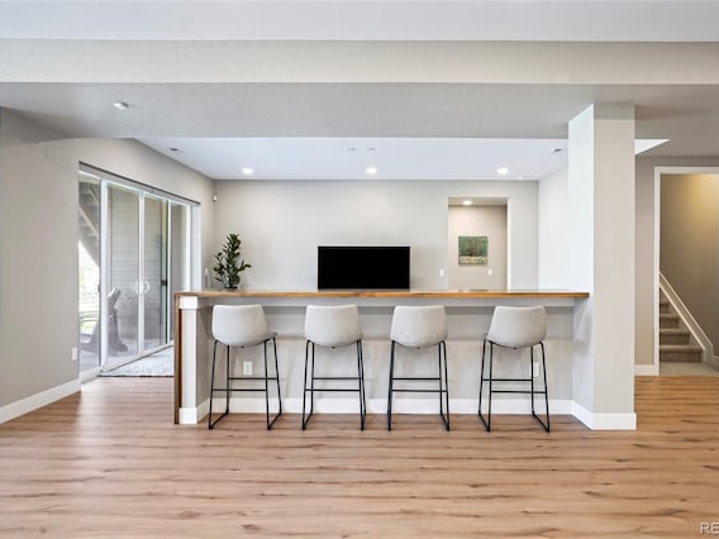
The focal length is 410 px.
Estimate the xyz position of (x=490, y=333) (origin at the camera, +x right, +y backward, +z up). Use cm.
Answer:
(102, -313, -49)

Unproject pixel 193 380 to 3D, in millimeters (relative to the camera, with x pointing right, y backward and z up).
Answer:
(-1305, -3290, -872)

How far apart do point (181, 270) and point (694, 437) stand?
21.7ft

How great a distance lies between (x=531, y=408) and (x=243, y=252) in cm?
552

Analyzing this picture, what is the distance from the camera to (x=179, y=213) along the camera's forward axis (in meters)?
6.63

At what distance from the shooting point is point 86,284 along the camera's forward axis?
469 cm

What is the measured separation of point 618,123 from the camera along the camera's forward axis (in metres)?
3.03

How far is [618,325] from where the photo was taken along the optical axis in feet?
9.95

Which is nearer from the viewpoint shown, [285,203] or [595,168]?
[595,168]

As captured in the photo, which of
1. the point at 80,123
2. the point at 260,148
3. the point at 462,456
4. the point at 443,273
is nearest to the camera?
the point at 462,456

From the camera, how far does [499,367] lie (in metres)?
3.39

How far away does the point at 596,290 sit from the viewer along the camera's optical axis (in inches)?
120

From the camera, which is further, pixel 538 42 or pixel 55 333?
pixel 55 333

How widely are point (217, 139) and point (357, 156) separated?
5.93 ft

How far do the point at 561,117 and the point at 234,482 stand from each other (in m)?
3.56

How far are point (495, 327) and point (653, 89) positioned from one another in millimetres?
2007

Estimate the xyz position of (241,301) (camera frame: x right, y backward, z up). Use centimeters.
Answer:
(-98, -345, -27)

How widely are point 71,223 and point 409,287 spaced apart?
4.83 m

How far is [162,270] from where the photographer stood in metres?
6.13

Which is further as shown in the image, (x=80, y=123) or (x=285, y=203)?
(x=285, y=203)

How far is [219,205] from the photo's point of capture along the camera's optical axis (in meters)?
7.46

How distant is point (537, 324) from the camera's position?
118 inches

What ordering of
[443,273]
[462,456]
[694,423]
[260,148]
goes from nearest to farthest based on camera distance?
[462,456] → [694,423] → [260,148] → [443,273]
